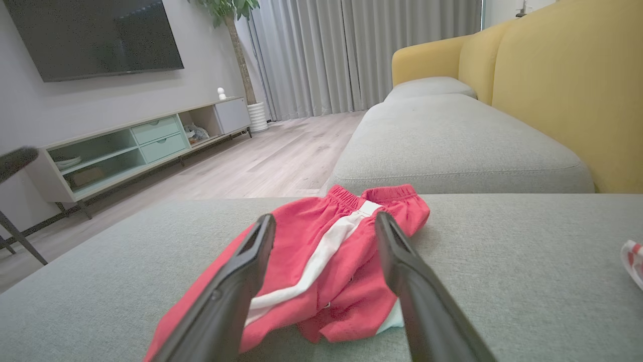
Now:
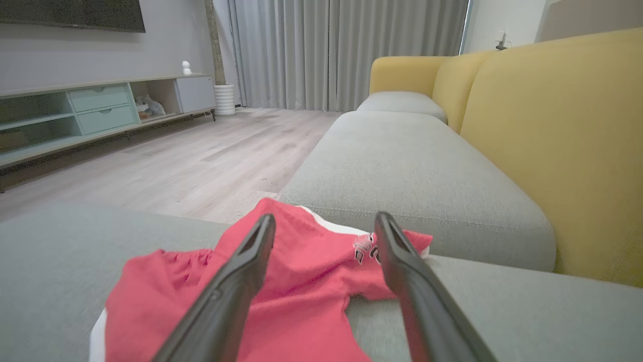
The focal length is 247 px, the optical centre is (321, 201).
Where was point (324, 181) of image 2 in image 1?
[367, 158]
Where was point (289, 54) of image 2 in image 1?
[310, 64]
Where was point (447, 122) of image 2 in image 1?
[477, 97]
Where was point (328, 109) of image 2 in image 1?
[354, 110]
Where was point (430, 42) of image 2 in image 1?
[449, 27]
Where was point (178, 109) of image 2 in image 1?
[219, 131]
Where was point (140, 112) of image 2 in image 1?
[189, 138]
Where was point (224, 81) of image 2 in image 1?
[254, 100]
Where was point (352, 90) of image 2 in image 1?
[375, 87]
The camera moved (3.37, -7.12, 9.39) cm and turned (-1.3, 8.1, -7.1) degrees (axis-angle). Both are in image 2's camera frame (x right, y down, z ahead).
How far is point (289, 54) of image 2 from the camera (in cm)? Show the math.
Match in image 1: (310, 64)
Lens distortion: small
Corrected for the turn = (310, 64) rotated by (1.3, -8.1, 7.1) degrees = (292, 52)
Disparity in x = 292 - 289 = 3 px, too small to triangulate
Depth ≈ 335.5 cm
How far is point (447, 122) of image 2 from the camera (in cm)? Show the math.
Match in image 1: (477, 97)
Lens distortion: small
Corrected for the turn = (477, 97) rotated by (1.3, -8.1, 7.1) degrees = (444, 115)
Disparity in y = 115 - 122 = -7 px, too small to triangulate
Depth ≈ 152.8 cm
